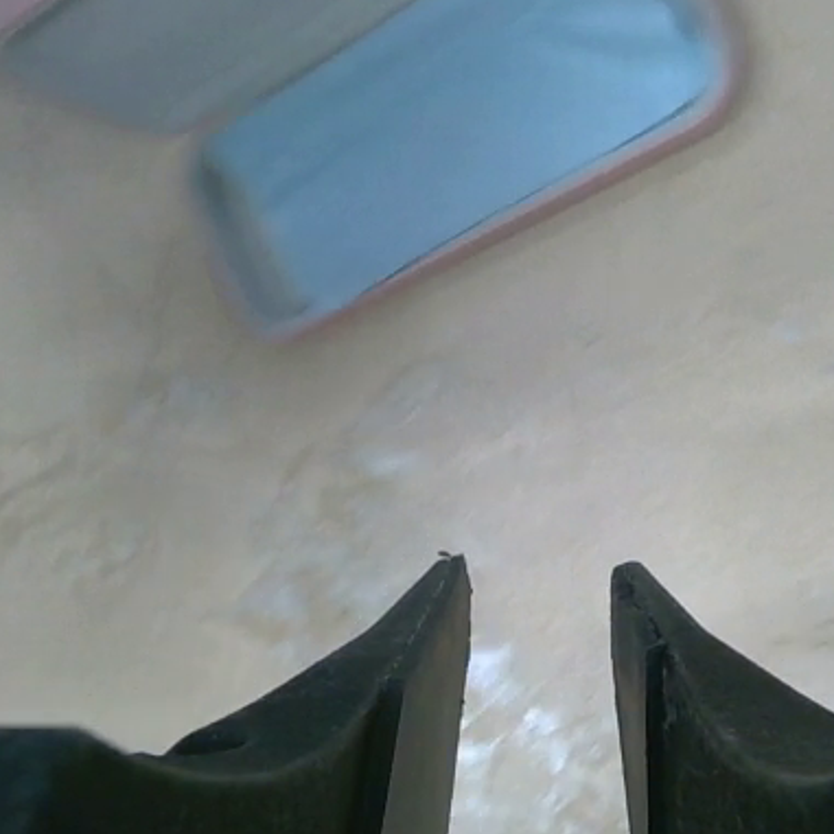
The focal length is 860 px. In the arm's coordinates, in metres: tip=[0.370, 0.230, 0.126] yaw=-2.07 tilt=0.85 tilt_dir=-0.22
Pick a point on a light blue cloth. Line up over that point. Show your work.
Light blue cloth: at (526, 68)
Where the gripper would land: (655, 517)
Offset right in the image ≈ -0.035 m
Offset up in the image ≈ 0.128 m
Image right, in the arm's axes = (cos(yaw), sin(yaw)) = (cos(-2.07), sin(-2.07)) = (-0.479, -0.878)
Image up, in the arm's axes = (-sin(yaw), cos(yaw)) = (0.878, -0.479)
Move = offset right × image right + offset up × image up = -0.035 × (-0.479, -0.878) + 0.128 × (0.878, -0.479) = (0.129, -0.031) m
New position = tip + move = (0.370, 0.230) + (0.129, -0.031) = (0.499, 0.199) m
Length of the move = √(0.129² + (-0.031)²) = 0.133 m
Lined up before moving (within 0.02 m)? 0.133 ≥ 0.02, so no
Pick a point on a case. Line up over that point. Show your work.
Case: at (395, 110)
Where the gripper would land: (655, 517)
Offset right in the image ≈ -0.077 m
Offset up in the image ≈ 0.121 m
Image right, in the arm's axes = (cos(yaw), sin(yaw)) = (cos(-2.07), sin(-2.07)) = (-0.479, -0.878)
Image up, in the arm's axes = (-sin(yaw), cos(yaw)) = (0.878, -0.479)
Move = offset right × image right + offset up × image up = -0.077 × (-0.479, -0.878) + 0.121 × (0.878, -0.479) = (0.143, 0.010) m
New position = tip + move = (0.370, 0.230) + (0.143, 0.010) = (0.513, 0.240) m
Length of the move = √(0.143² + 0.010²) = 0.143 m
Lined up before moving (within 0.02 m)? 0.143 ≥ 0.02, so no
